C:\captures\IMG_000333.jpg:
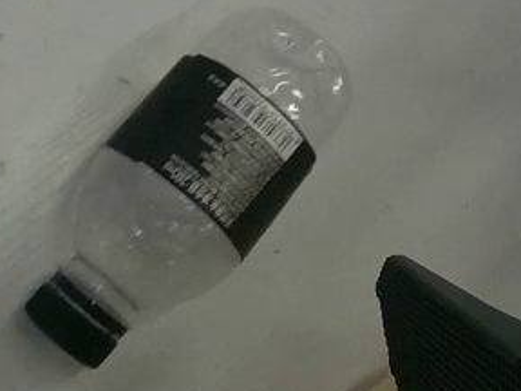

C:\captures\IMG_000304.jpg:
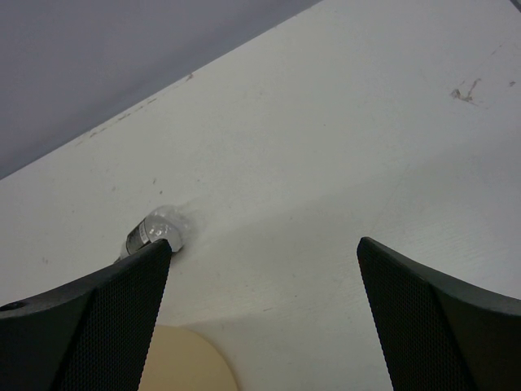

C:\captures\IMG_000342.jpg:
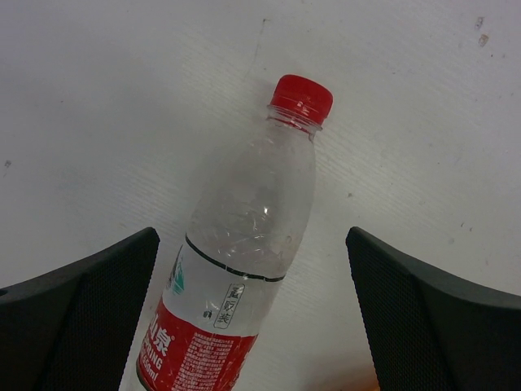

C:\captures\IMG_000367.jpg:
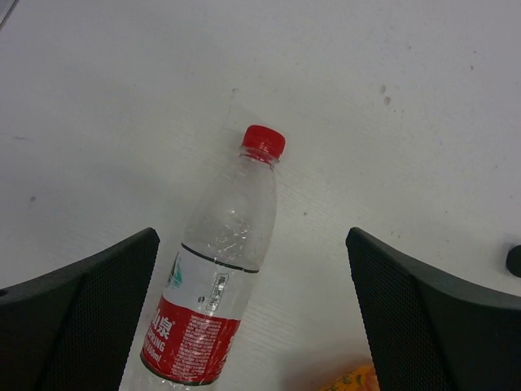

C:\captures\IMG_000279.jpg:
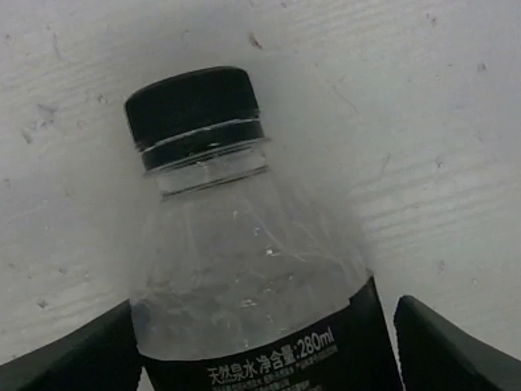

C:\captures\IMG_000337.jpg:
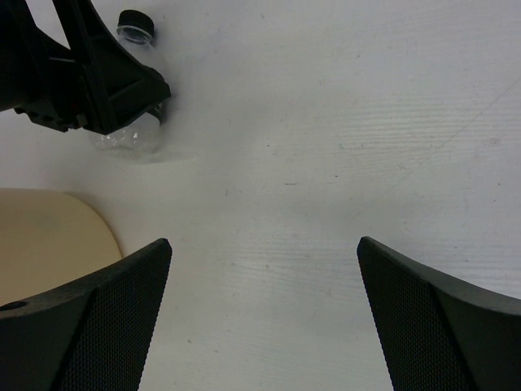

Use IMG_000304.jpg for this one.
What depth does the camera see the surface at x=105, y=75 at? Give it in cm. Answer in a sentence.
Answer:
The camera sees the surface at x=105, y=75 at a depth of 57 cm.
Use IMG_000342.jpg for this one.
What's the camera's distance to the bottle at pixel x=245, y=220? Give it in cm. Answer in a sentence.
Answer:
From the lens, the bottle at pixel x=245, y=220 is about 16 cm away.
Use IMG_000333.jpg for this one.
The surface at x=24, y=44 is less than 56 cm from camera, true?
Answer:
Yes
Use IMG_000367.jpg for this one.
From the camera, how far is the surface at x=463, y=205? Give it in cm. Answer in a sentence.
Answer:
The surface at x=463, y=205 sits 31 cm from the camera.
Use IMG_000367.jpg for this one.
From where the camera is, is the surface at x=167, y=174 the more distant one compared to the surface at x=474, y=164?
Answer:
No
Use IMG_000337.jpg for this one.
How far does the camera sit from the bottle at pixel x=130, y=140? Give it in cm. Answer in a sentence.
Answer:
Measured from the camera, the bottle at pixel x=130, y=140 is 31 cm away.
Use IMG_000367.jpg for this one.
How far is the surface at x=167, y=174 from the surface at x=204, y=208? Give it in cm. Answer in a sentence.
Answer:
The direct distance between the surface at x=167, y=174 and the surface at x=204, y=208 works out to 6 cm.
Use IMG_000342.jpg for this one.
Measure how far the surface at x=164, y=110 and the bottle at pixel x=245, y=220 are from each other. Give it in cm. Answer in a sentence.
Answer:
Between the surface at x=164, y=110 and the bottle at pixel x=245, y=220, the distance is 9 cm.
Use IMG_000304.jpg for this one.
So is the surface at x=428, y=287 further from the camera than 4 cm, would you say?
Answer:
Yes
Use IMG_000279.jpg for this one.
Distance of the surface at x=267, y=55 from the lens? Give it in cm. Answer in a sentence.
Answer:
From where the picture was taken, the surface at x=267, y=55 is about 14 cm away.
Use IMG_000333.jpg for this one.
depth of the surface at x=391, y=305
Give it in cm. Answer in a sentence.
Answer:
The z-distance from the camera to the surface at x=391, y=305 is 15 cm.
